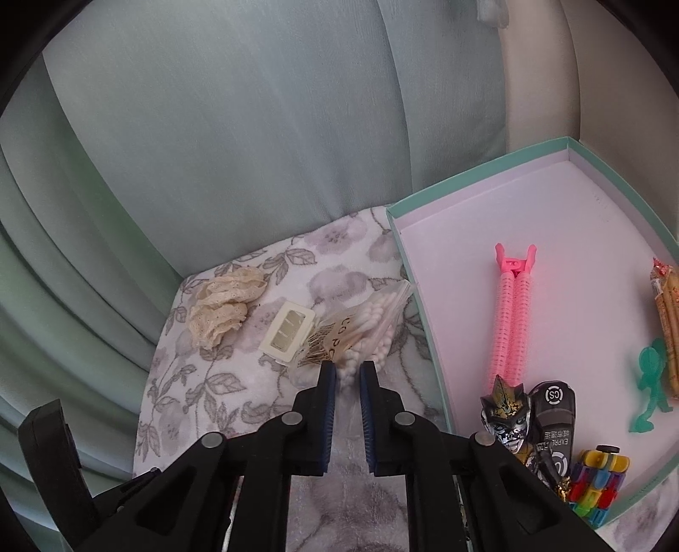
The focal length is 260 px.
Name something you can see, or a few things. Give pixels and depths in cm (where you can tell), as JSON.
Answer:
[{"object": "cotton swab bag", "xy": [364, 327]}, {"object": "teal tray", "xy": [429, 335], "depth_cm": 15.9}]

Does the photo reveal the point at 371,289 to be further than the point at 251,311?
No

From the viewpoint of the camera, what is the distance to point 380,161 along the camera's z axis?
9.95 inches

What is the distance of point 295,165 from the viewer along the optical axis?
0.253 metres

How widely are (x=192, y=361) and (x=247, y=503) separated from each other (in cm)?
29.4

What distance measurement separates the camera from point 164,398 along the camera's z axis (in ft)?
0.865

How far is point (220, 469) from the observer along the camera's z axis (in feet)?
0.178

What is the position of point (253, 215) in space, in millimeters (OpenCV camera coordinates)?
(-116, -107, 307)

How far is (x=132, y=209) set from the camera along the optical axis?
259mm

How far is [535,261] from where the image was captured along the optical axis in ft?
0.533

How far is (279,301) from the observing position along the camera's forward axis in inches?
11.07

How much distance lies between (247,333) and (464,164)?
0.308 m

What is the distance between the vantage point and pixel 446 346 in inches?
6.80

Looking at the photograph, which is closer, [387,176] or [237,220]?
[387,176]

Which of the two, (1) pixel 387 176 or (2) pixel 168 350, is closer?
(1) pixel 387 176

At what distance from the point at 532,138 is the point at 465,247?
8.20 inches

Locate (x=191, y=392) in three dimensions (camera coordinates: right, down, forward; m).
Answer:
(-0.177, 0.107, 0.253)

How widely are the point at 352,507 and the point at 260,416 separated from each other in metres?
0.111
